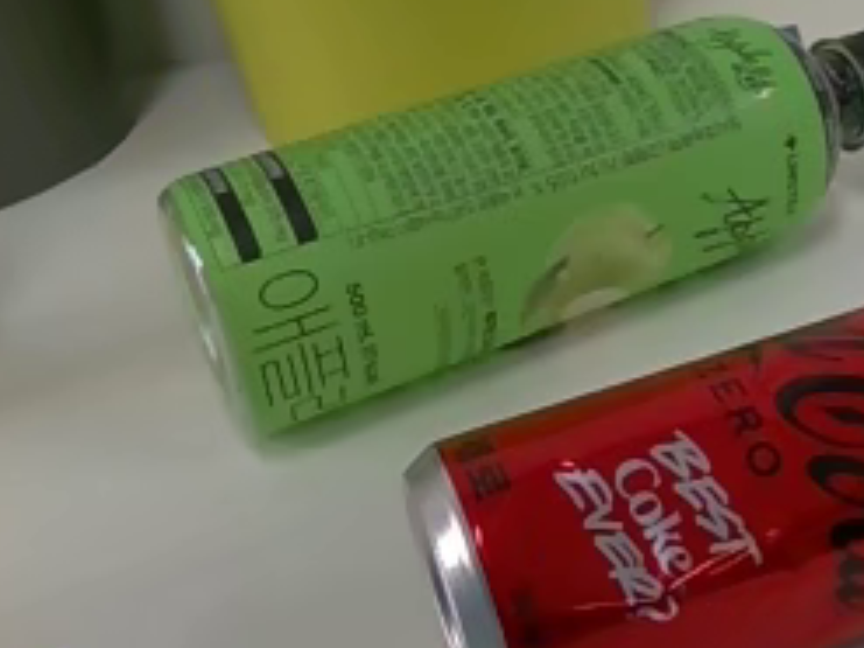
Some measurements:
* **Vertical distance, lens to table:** 172 millimeters.
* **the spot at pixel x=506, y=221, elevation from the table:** 43 millimeters.
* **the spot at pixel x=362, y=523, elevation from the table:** 0 millimeters.
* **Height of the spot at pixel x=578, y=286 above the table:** 20 millimeters.
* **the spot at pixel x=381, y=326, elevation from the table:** 29 millimeters.
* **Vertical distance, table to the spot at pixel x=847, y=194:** 0 millimeters.
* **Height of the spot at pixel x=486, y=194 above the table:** 50 millimeters.
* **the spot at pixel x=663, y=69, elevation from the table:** 61 millimeters.
